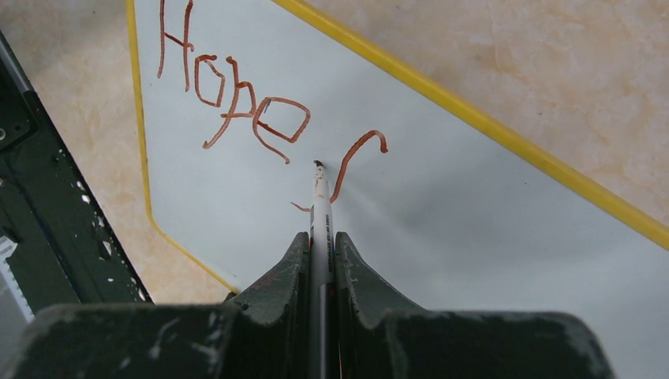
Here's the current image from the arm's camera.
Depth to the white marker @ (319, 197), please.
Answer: approximately 16.1 cm
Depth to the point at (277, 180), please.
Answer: approximately 21.2 cm
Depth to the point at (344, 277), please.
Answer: approximately 9.3 cm
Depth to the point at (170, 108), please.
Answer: approximately 22.5 cm
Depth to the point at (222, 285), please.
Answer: approximately 36.6 cm
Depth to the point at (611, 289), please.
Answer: approximately 15.3 cm
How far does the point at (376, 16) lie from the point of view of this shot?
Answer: approximately 36.8 cm
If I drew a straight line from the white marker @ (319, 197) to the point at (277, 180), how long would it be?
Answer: approximately 5.9 cm
